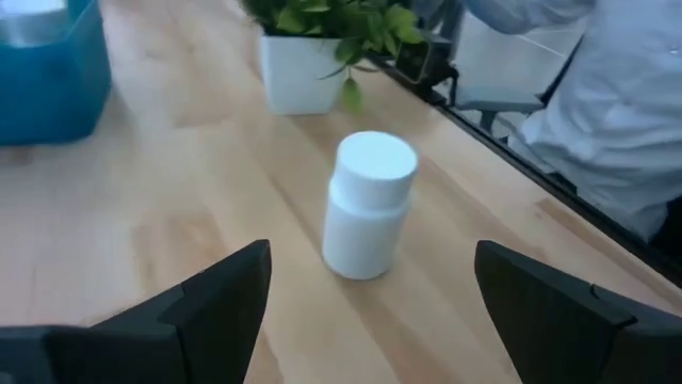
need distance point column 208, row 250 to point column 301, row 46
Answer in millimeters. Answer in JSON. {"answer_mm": 156}
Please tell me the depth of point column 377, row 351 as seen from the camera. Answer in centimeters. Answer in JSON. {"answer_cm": 16.1}
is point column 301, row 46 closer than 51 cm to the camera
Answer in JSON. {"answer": true}
